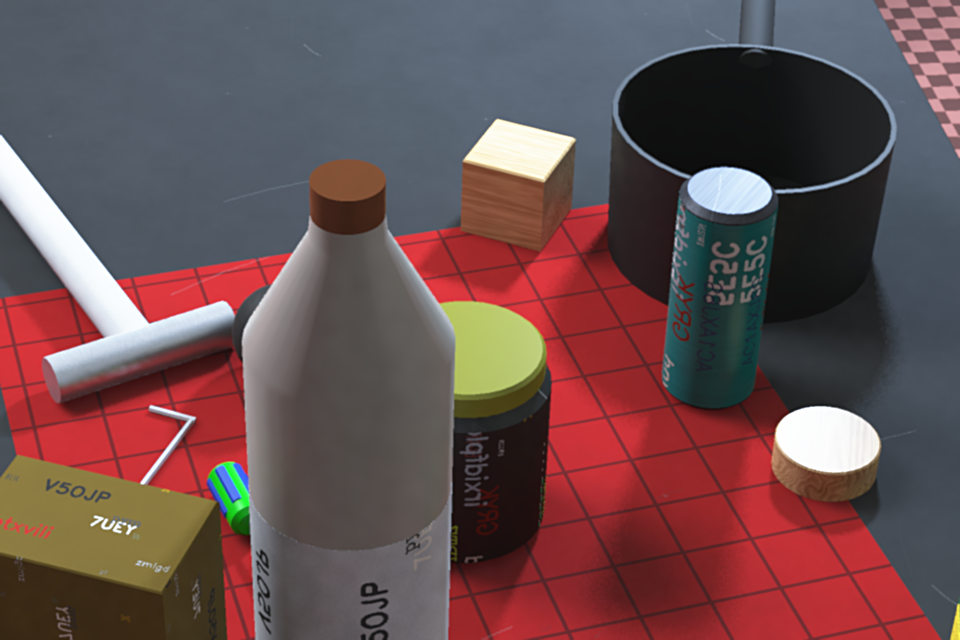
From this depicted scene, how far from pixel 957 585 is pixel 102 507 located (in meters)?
0.461

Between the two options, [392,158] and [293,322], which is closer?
[293,322]

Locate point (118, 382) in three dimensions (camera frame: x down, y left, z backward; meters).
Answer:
(0.035, 0.204, -1.251)

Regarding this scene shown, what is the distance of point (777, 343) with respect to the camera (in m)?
1.307

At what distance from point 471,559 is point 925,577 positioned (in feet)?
0.773

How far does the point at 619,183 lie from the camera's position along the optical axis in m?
1.330

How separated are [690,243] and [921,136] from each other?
1.199 feet

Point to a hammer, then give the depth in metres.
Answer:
(103, 302), 1.280 metres

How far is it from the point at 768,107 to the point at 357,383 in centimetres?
60.9

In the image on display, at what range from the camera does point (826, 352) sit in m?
1.301

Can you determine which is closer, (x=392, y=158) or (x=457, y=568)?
(x=457, y=568)

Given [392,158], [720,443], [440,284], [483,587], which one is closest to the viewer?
[483,587]

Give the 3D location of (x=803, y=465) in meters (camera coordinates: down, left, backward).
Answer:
(0.078, -0.173, -1.186)

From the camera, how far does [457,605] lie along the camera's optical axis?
1.123 m

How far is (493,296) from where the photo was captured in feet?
4.385

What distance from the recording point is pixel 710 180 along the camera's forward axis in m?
1.200

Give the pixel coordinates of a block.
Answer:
(517, 185)

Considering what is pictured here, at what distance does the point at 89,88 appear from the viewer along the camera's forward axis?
4.978 feet

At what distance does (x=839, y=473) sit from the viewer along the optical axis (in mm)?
1182
